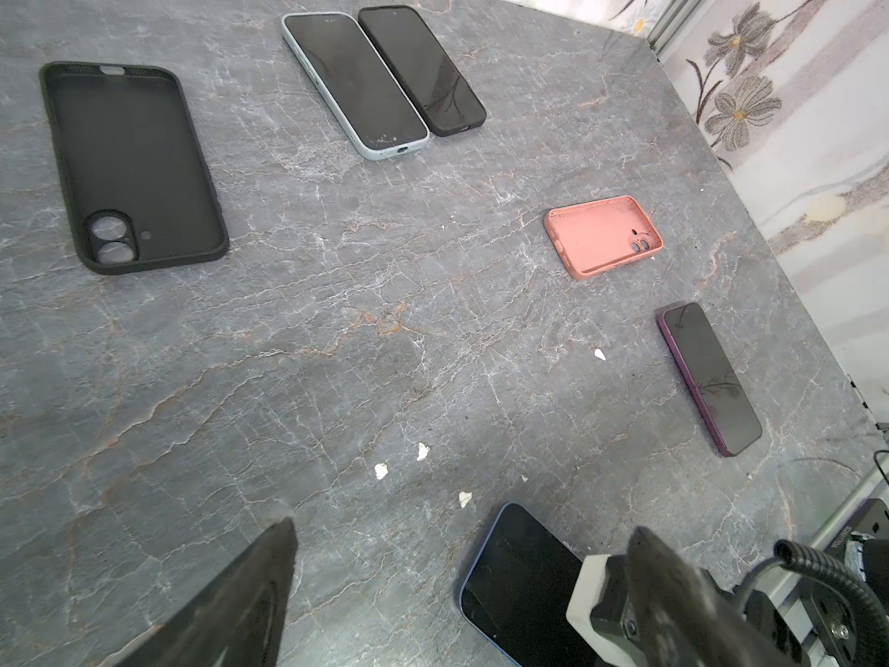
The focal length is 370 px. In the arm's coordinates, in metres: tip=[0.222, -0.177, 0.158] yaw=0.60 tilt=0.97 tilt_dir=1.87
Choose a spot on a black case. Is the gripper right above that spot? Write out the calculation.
Black case: pixel (136, 167)
Going straight down, the gripper lands at: (356, 530)
Gap right in the image ≈ -0.164 m
Gap up in the image ≈ 0.201 m
Image right, in the arm's axes = (cos(yaw), sin(yaw)) = (cos(0.60), sin(0.60)) = (0.825, 0.565)
Image up, in the arm's axes = (-sin(yaw), cos(yaw)) = (-0.565, 0.825)
Move = gap right × image right + gap up × image up = -0.164 × (0.825, 0.565) + 0.201 × (-0.565, 0.825) = (-0.249, 0.073) m
Goal = tip + move = (0.222, -0.177) + (-0.249, 0.073) = (-0.027, -0.104) m
Distance to move = √((-0.249)² + 0.073²) = 0.259 m
Lined up (within 0.02 m)? 0.259 ≥ 0.02, so no
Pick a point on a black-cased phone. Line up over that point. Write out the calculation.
Black-cased phone: pixel (420, 70)
Going straight down, the gripper lands at: (356, 530)
Gap right in the image ≈ 0.018 m
Gap up in the image ≈ 0.391 m
Image right, in the arm's axes = (cos(yaw), sin(yaw)) = (cos(0.60), sin(0.60)) = (0.825, 0.565)
Image up, in the arm's axes = (-sin(yaw), cos(yaw)) = (-0.565, 0.825)
Move = gap right × image right + gap up × image up = 0.018 × (0.825, 0.565) + 0.391 × (-0.565, 0.825) = (-0.206, 0.333) m
Goal = tip + move = (0.222, -0.177) + (-0.206, 0.333) = (0.016, 0.156) m
Distance to move = √((-0.206)² + 0.333²) = 0.392 m
Lined up before moving (within 0.02 m)? 0.392 ≥ 0.02, so no
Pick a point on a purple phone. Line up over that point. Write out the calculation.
Purple phone: pixel (709, 376)
Going straight down, the gripper lands at: (356, 530)
Gap right in the image ≈ 0.342 m
Gap up in the image ≈ 0.128 m
Image right, in the arm's axes = (cos(yaw), sin(yaw)) = (cos(0.60), sin(0.60)) = (0.825, 0.565)
Image up, in the arm's axes = (-sin(yaw), cos(yaw)) = (-0.565, 0.825)
Move = gap right × image right + gap up × image up = 0.342 × (0.825, 0.565) + 0.128 × (-0.565, 0.825) = (0.210, 0.299) m
Goal = tip + move = (0.222, -0.177) + (0.210, 0.299) = (0.432, 0.122) m
Distance to move = √(0.210² + 0.299²) = 0.365 m
Lined up before moving (within 0.02 m)? 0.365 ≥ 0.02, so no
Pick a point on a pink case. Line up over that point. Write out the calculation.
Pink case: pixel (603, 237)
Going straight down, the gripper lands at: (356, 530)
Gap right in the image ≈ 0.235 m
Gap up in the image ≈ 0.266 m
Image right, in the arm's axes = (cos(yaw), sin(yaw)) = (cos(0.60), sin(0.60)) = (0.825, 0.565)
Image up, in the arm's axes = (-sin(yaw), cos(yaw)) = (-0.565, 0.825)
Move = gap right × image right + gap up × image up = 0.235 × (0.825, 0.565) + 0.266 × (-0.565, 0.825) = (0.044, 0.352) m
Goal = tip + move = (0.222, -0.177) + (0.044, 0.352) = (0.266, 0.175) m
Distance to move = √(0.044² + 0.352²) = 0.355 m
Lined up before moving (within 0.02 m)? 0.355 ≥ 0.02, so no
